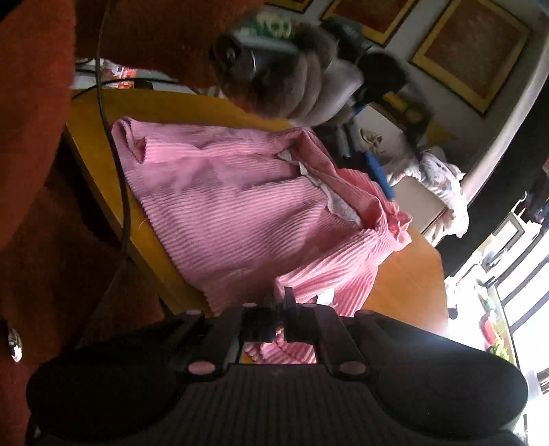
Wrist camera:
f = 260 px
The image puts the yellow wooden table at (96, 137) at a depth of 193 mm.
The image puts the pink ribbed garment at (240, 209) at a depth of 220 mm.
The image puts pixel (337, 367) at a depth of 58 mm.
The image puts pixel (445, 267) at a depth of 1307 mm.
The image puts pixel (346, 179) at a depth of 338 mm.
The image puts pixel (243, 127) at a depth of 413 mm.
